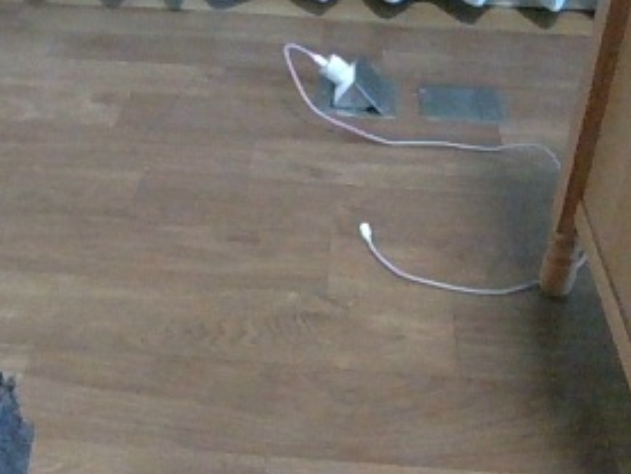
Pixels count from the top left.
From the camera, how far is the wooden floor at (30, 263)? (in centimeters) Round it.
101 centimeters
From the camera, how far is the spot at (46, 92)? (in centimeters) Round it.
134 centimeters
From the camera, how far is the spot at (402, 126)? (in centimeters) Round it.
132 centimeters
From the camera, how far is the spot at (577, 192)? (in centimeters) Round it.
92 centimeters
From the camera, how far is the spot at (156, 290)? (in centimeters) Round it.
98 centimeters
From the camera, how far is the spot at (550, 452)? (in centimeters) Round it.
82 centimeters
